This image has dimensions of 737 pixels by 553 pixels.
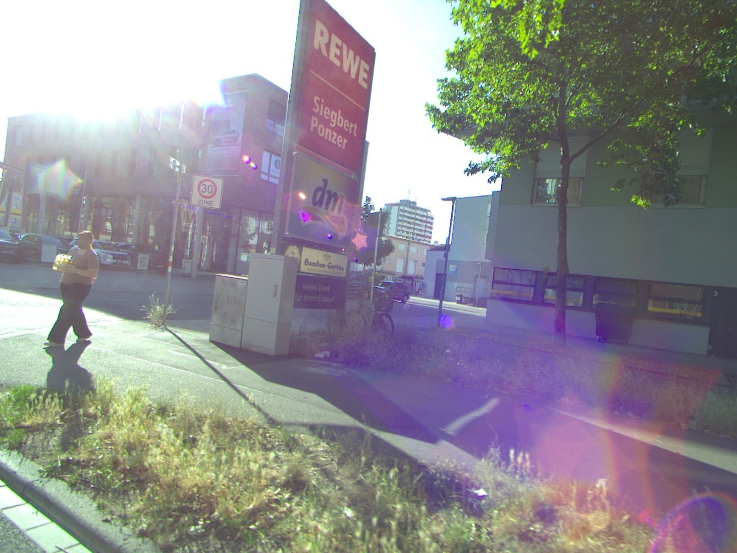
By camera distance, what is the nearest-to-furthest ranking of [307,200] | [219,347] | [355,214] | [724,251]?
1. [219,347]
2. [307,200]
3. [355,214]
4. [724,251]

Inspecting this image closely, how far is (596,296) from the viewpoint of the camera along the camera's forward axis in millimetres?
17825

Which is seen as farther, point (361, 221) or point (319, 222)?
point (361, 221)

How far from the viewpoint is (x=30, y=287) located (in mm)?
14432

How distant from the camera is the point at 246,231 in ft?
119

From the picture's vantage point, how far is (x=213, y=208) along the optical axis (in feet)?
30.0

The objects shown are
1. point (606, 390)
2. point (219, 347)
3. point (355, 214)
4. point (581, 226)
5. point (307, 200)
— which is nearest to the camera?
point (606, 390)

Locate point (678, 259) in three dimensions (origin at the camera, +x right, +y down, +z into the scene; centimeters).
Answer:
(1134, -61, 1632)

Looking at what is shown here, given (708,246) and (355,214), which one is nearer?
(355,214)

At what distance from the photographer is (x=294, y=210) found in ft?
26.8

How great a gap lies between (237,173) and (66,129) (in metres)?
23.3

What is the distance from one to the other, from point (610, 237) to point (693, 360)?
531 centimetres

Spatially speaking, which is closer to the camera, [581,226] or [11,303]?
[11,303]

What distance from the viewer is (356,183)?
967 centimetres

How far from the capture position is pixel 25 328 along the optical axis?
793cm

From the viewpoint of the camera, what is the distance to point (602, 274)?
17697 millimetres

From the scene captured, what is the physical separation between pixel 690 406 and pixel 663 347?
41.1ft

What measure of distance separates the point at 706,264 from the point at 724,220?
5.14 feet

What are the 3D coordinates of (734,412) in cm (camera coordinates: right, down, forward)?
(445, 159, 537)

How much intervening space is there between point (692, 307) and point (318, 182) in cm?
1492

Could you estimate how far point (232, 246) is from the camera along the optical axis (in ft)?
118

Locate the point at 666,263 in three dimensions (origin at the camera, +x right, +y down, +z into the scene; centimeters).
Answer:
(1102, -47, 1654)

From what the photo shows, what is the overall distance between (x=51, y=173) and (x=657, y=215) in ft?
157
